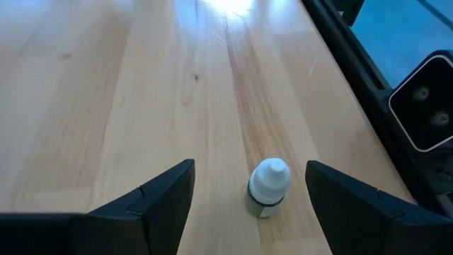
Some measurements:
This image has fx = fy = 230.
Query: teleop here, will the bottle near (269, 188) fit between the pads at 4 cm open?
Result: Yes
